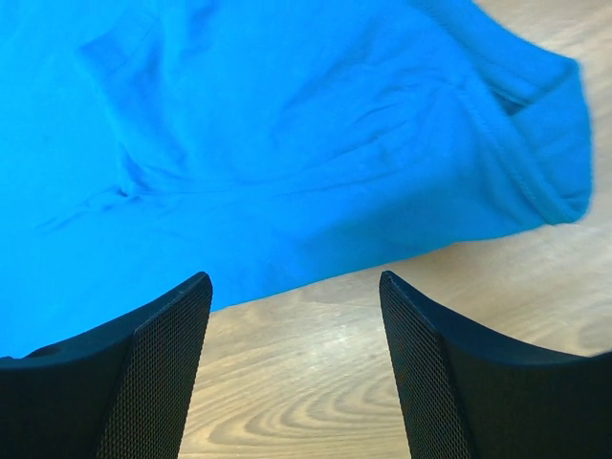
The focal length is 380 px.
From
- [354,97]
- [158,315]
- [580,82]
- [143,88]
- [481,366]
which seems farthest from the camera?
[143,88]

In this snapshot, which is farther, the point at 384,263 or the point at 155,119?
the point at 155,119

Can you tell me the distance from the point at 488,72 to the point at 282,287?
148mm

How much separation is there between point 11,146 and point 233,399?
0.253 metres

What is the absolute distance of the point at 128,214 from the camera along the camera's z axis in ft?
0.828

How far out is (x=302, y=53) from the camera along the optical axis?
0.621 ft

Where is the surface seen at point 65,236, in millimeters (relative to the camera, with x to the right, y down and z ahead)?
(-183, 4, 280)

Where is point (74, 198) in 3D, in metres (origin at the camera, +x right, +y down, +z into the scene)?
(-0.170, -0.024, 0.269)

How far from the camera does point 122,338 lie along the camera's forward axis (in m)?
0.084

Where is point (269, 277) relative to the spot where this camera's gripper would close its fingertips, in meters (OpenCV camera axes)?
(-0.017, 0.007, 0.071)

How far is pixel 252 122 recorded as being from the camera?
206 millimetres

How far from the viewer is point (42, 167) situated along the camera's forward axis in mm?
275

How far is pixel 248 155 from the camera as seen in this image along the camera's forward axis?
21.1 centimetres

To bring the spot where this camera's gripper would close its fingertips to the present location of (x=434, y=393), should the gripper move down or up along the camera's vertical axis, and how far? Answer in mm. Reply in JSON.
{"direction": "down", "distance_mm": 19}

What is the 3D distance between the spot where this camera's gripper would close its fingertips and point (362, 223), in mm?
60

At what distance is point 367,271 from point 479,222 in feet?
0.197

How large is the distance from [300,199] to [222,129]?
2.43 inches

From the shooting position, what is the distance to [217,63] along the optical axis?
0.683 ft

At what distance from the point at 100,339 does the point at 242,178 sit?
14.3 cm

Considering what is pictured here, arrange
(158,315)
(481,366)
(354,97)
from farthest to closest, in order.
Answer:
(354,97) > (158,315) > (481,366)

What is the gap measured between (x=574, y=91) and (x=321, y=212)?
0.121 meters

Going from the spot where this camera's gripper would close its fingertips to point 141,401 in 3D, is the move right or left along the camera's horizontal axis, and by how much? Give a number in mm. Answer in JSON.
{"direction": "left", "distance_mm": 35}

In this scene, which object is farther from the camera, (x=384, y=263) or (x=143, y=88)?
(x=143, y=88)

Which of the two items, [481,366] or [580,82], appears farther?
[580,82]

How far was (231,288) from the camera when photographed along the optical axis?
0.231m

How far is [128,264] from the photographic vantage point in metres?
0.261

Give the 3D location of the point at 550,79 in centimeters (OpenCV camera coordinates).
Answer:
(9.9, -6.2, 15.2)
